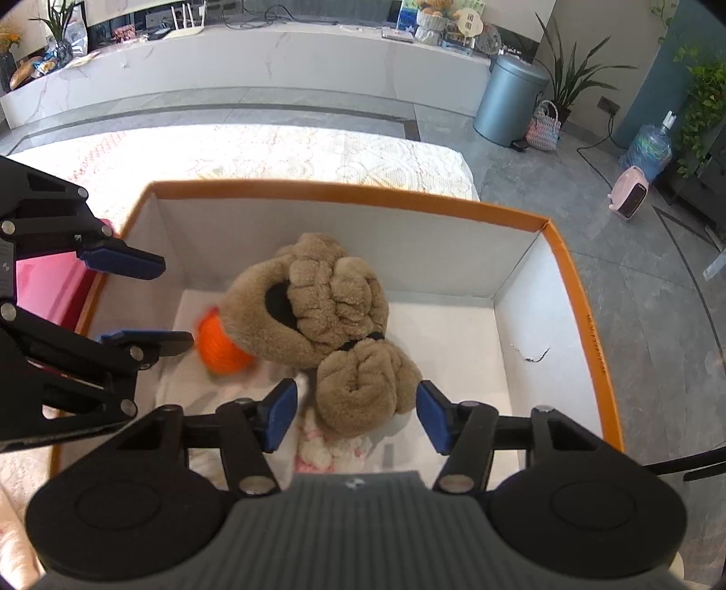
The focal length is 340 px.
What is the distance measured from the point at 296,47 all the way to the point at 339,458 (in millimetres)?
1586

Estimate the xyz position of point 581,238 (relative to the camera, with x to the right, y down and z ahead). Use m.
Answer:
(0.843, -0.252, 1.068)

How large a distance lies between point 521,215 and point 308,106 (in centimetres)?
134.2

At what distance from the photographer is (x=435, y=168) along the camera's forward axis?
41.7 centimetres

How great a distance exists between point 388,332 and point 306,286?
4.16 inches

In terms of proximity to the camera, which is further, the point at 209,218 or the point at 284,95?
the point at 284,95

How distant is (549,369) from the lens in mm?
212

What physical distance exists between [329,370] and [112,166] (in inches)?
17.42

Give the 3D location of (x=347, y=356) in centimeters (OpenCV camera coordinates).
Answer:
(-0.6, 2.8, 18.8)

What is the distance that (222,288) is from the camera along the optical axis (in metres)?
0.280

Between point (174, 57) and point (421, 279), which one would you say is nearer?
point (421, 279)

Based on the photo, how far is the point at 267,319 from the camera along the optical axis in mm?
184

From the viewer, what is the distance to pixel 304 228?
231 millimetres

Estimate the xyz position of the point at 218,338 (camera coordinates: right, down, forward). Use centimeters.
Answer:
(-8.9, 2.1, 20.4)

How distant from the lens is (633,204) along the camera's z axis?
44.30 inches

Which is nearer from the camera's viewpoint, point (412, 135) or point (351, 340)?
point (351, 340)

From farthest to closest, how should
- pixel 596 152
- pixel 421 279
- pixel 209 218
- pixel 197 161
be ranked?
pixel 596 152 → pixel 197 161 → pixel 421 279 → pixel 209 218

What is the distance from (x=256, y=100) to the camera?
1.261 m

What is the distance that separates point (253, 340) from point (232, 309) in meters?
0.020

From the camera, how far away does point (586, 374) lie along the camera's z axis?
0.573ft

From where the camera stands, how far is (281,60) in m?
1.215

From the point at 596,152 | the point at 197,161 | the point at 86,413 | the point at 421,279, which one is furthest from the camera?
the point at 596,152

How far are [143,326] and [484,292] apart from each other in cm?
28.4
